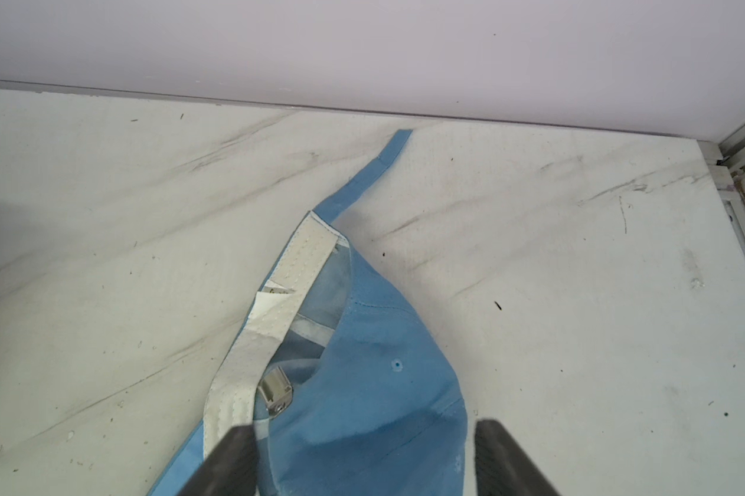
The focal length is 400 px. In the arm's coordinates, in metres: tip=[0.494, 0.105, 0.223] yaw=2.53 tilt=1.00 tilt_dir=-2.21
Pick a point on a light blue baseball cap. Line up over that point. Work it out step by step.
Light blue baseball cap: at (373, 423)
Spot straight below the gripper: (347, 461)
Offset right in the image ≈ 0.014 m
Offset up in the image ≈ 0.017 m
Image right, in the arm's axes = (cos(yaw), sin(yaw)) = (cos(2.53), sin(2.53)) = (-0.819, 0.574)
Image up, in the arm's axes = (-sin(yaw), cos(yaw)) = (-0.574, -0.819)
Move = offset right × image right + offset up × image up = 0.014 × (-0.819, 0.574) + 0.017 × (-0.574, -0.819) = (-0.021, -0.006) m
Target = tip + move = (0.494, 0.105) + (-0.021, -0.006) = (0.473, 0.099) m
Length of the move = √((-0.021)² + (-0.006)²) = 0.022 m
Lined up already (within 0.02 m)? 0.022 ≥ 0.02, so no
